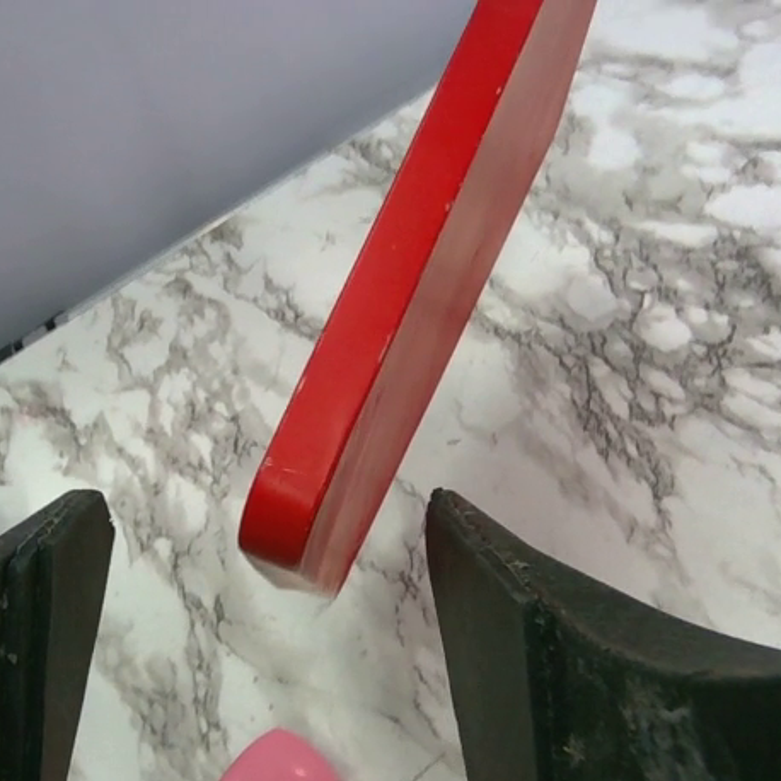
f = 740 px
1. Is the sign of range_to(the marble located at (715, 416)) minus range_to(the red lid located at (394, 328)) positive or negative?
positive
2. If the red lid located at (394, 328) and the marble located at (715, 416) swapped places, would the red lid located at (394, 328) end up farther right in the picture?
yes
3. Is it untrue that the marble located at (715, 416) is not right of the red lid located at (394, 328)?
yes
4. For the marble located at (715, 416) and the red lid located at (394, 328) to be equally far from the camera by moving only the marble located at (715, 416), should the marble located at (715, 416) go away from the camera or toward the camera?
toward the camera
